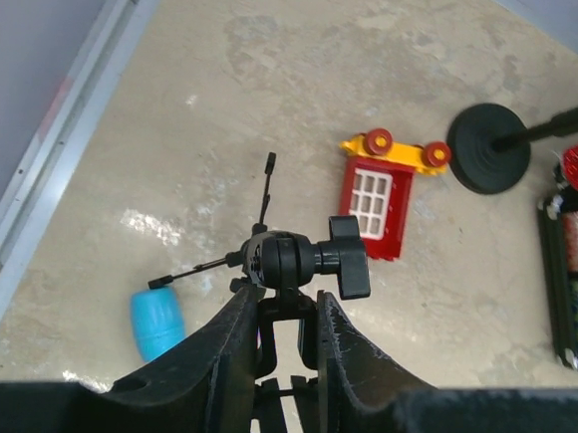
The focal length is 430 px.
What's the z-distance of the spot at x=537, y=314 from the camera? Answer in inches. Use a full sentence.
The spot at x=537, y=314 sits 19.7 in from the camera.
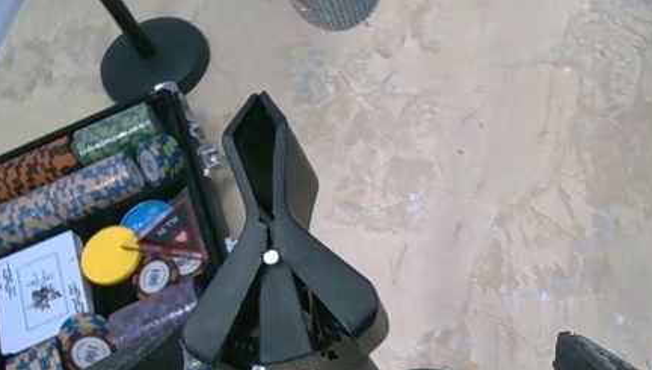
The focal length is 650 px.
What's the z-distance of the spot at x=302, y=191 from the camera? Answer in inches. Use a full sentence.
The spot at x=302, y=191 sits 7.5 in from the camera.
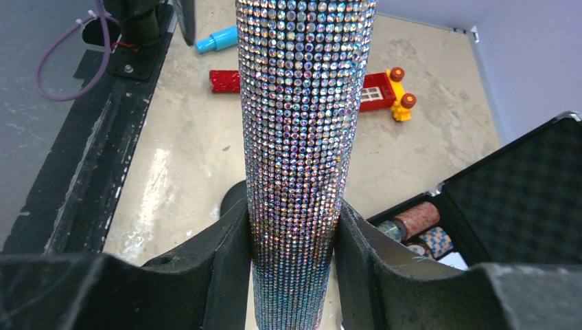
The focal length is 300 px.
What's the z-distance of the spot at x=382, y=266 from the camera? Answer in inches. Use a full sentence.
The spot at x=382, y=266 sits 2.6 in from the camera.
